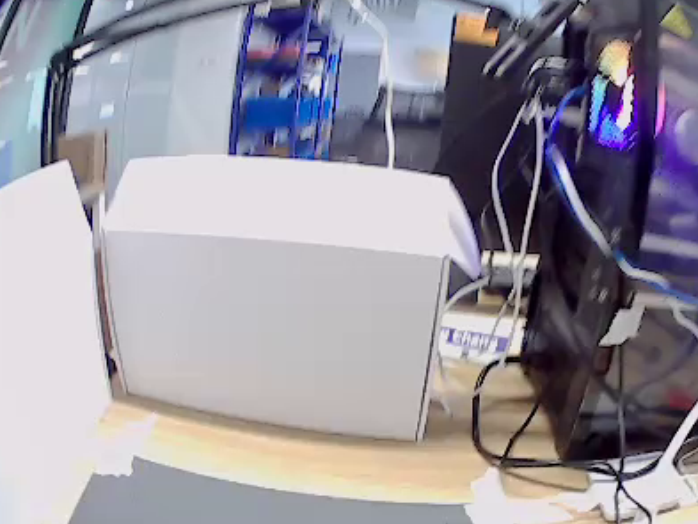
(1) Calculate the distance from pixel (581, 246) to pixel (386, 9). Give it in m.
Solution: They're about 5.355 meters apart.
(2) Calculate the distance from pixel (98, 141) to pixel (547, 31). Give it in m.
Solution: They're about 1.707 meters apart.
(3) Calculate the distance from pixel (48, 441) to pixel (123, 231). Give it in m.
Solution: They're about 0.222 meters apart.
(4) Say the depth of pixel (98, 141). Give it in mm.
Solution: Close to 1580 millimeters.
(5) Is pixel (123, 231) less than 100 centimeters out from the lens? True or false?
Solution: True.
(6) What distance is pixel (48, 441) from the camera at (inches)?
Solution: 12.8 inches, roughly.
